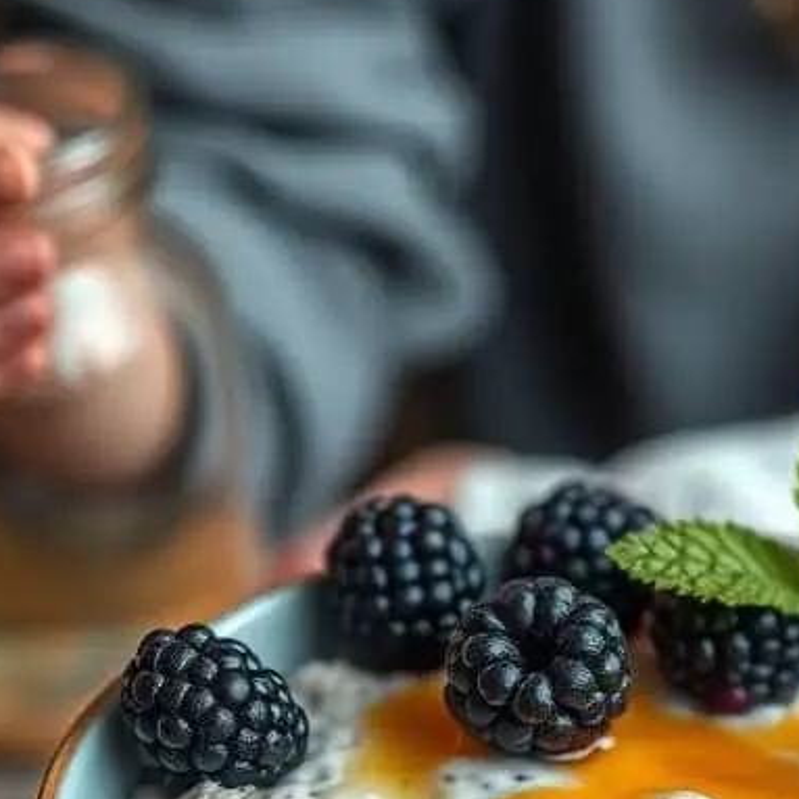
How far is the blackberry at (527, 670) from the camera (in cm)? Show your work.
Opposite edges: (443, 669), (632, 669)
Actual span ≈ 2.2 cm
Span in pixels = 632 - 443 = 189 px
Focal length ≈ 4350 px
Distance = focal length · actual span / span in pixels = 4350 · 2.2 / 189 = 50.6 cm
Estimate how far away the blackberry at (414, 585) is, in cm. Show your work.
Opposite edges: (404, 495), (404, 674)
Actual span ≈ 2.2 cm
Span in pixels = 674 - 495 = 179 px
Distance = focal length · actual span / span in pixels = 4350 · 2.2 / 179 = 53.5 cm
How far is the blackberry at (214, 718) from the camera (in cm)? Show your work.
Opposite edges: (118, 713), (306, 713)
Actual span ≈ 2.2 cm
Span in pixels = 306 - 118 = 188 px
Distance = focal length · actual span / span in pixels = 4350 · 2.2 / 188 = 50.9 cm
